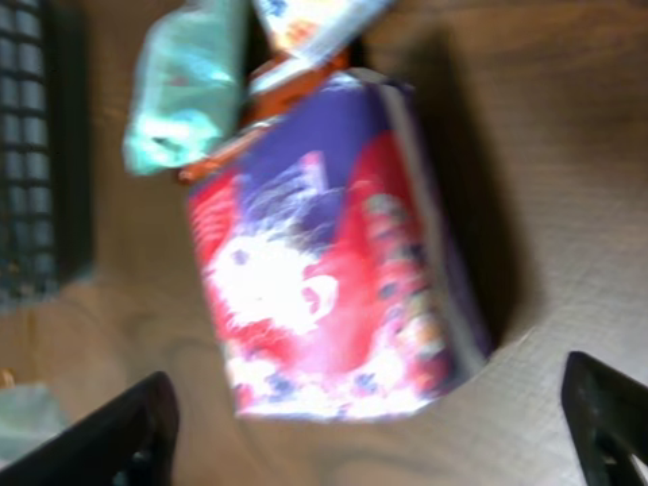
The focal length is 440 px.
How much distance separates the camera from the surface at (105, 77)?
[1] 468 mm [2] 824 mm [3] 151 mm [4] 265 mm

1

Has the surface at (6, 390) got more than 500 mm of space between it and the camera?
[1] No [2] Yes

2

The surface at (443, 249) — depth?
[1] 157 mm [2] 105 mm [3] 71 mm [4] 233 mm

1

What's the depth of the surface at (639, 242) in this frame?
[1] 71 mm [2] 131 mm

2

Checking: how far is the surface at (162, 358) from the surface at (639, 242)?
[1] 879 mm [2] 401 mm

2

Distance of the surface at (54, 303) from the lens?
[1] 722 mm [2] 1251 mm [3] 416 mm [4] 240 mm

1

Measured from the camera, is the surface at (162, 358) farther than the surface at (579, 47)?
[1] Yes [2] No

1

